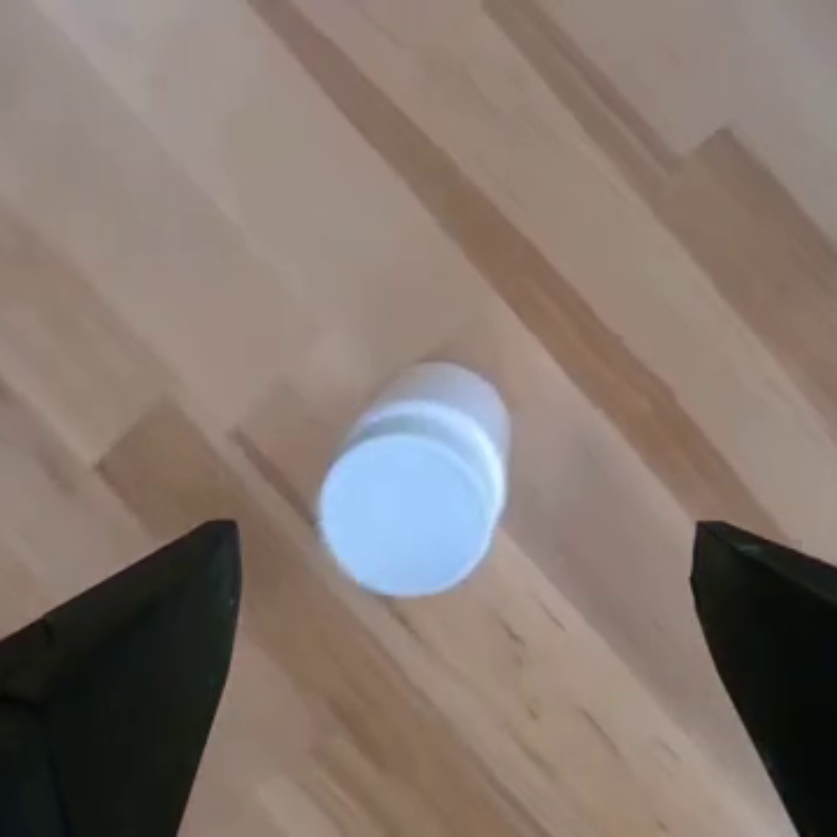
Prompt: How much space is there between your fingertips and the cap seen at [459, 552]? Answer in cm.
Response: roughly 4.4 cm

